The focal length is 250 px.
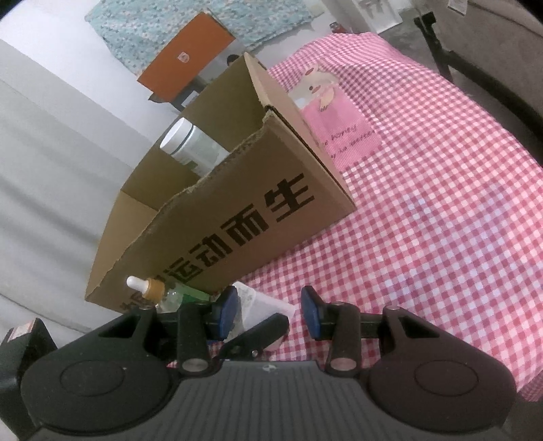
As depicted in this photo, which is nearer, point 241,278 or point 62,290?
point 241,278

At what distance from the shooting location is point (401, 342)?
0.061 meters

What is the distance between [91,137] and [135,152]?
1.040ft

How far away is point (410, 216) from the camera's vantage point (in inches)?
6.23

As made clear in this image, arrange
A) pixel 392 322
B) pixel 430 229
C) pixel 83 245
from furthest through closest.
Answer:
1. pixel 83 245
2. pixel 430 229
3. pixel 392 322

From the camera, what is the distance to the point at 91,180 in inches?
44.10

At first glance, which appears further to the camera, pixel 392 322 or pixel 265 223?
pixel 265 223

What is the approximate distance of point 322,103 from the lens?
0.935 feet

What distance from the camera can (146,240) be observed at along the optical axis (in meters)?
0.176

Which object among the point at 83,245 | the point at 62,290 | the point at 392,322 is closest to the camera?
the point at 392,322

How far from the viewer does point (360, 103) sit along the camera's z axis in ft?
0.787

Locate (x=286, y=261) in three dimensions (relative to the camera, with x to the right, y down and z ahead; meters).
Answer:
(0.014, 0.025, 0.215)

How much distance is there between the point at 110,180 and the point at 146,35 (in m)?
1.017

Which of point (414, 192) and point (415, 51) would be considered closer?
point (414, 192)

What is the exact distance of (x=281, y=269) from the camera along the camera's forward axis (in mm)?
214

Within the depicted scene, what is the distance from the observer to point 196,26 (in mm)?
751

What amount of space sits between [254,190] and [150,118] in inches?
61.42

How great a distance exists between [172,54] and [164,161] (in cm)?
83.4

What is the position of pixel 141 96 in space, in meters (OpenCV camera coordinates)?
(-0.847, -0.891, 1.352)

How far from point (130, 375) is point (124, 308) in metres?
0.266

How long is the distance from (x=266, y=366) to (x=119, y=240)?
0.352m

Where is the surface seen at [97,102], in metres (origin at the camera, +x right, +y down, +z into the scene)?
(-0.947, -0.709, 1.027)

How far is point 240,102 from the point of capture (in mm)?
303
